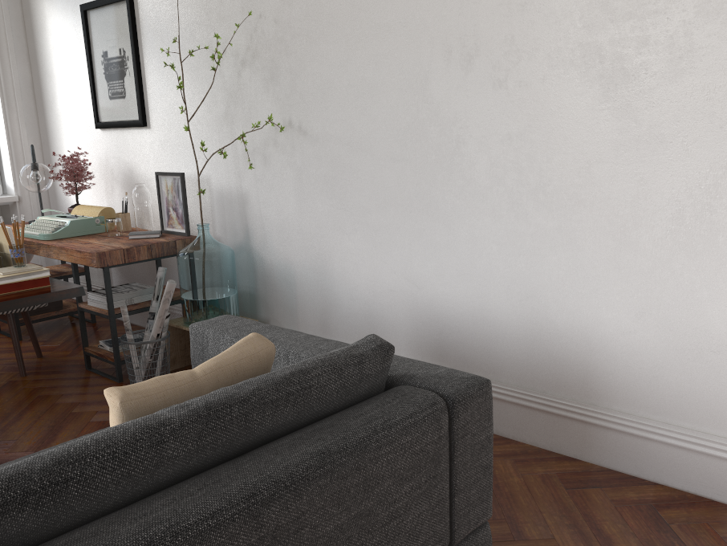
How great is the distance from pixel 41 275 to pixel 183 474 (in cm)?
176

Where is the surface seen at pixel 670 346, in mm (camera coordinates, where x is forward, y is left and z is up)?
(2558, -1114, -267)

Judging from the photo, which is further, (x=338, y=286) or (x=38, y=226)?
(x=38, y=226)

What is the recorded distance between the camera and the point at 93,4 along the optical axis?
477cm

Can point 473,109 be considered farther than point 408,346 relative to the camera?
No

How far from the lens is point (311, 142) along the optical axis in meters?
3.64

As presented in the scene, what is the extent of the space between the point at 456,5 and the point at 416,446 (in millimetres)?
1928

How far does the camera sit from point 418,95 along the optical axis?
124 inches

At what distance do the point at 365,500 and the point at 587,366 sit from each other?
1.46 m

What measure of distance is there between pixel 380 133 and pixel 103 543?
95.4 inches

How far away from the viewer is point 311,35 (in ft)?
11.5

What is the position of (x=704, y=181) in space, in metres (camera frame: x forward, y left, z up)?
(2.39, -1.15, 0.31)

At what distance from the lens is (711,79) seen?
2.32m

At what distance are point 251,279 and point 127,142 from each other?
146cm

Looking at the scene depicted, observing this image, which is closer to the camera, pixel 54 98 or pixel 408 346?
pixel 408 346

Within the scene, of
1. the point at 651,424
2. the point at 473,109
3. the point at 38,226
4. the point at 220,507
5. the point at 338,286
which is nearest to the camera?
the point at 220,507

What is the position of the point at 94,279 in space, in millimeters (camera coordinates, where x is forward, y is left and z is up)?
(5550, 2087, -55)

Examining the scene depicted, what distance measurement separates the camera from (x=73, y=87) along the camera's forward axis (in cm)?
522

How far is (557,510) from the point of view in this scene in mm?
2484

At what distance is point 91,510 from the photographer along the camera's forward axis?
133cm

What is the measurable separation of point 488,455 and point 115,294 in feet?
8.74

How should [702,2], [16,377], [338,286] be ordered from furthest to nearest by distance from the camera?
[16,377] → [338,286] → [702,2]

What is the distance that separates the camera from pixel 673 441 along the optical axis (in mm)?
2589
